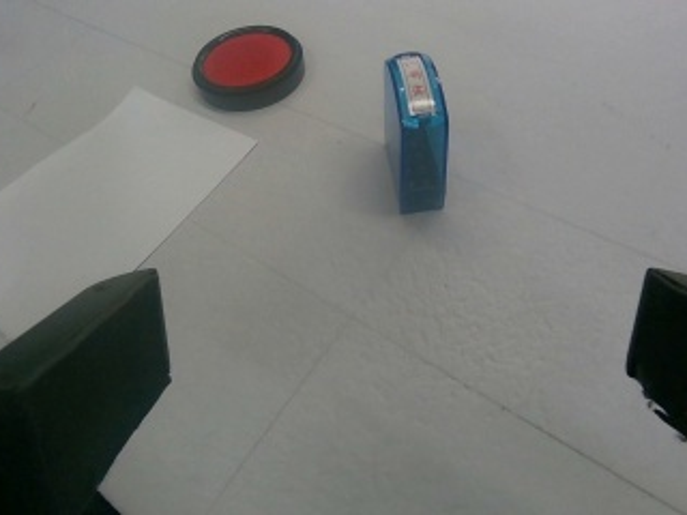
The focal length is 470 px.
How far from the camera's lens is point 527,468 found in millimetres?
160

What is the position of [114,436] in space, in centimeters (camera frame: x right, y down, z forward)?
(-3.6, 2.8, 7.3)

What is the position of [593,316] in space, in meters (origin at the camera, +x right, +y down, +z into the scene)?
(0.101, 0.024, 0.186)

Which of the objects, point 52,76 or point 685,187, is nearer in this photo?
point 685,187

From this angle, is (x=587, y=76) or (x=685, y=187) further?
(x=587, y=76)

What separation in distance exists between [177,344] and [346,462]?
89 millimetres

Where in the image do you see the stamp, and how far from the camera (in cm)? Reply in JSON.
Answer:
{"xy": [415, 129], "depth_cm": 18.1}

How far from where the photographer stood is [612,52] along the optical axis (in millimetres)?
271

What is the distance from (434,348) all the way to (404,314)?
1.9 centimetres

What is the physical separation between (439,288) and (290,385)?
7.4 cm

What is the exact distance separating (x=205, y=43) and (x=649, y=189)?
0.288 m

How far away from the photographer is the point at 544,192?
221 millimetres

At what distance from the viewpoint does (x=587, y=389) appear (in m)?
0.171

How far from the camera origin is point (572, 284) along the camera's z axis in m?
0.194

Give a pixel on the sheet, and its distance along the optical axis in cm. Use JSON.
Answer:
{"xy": [82, 209], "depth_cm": 25.1}

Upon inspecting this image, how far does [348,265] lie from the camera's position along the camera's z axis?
0.213 metres

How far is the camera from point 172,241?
23.3 centimetres

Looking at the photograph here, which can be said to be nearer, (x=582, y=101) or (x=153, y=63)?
(x=582, y=101)

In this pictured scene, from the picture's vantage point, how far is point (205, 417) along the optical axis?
18.5cm
